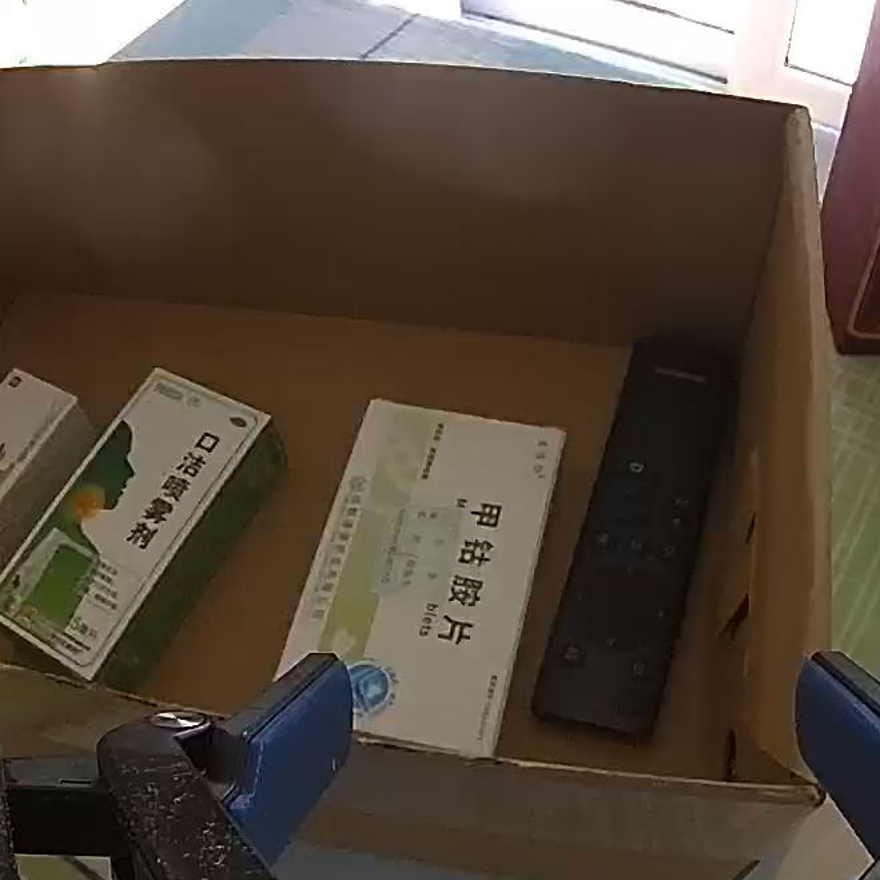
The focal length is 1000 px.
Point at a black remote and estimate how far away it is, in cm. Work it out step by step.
Location: (614, 636)
Endpoints: (584, 523), (696, 551)
Span in pixels = √((696 - 584)² + (551 - 523)²) = 115 px
Actual span ≈ 3.9 cm
Distance from the camera = focal length · actual span / span in pixels = 1000 · 3.9 / 115 = 33.9 cm
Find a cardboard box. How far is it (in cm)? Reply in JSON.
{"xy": [317, 238], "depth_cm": 36.8}
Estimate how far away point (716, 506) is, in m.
0.349
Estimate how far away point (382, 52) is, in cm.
52.4
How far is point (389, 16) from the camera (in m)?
0.546
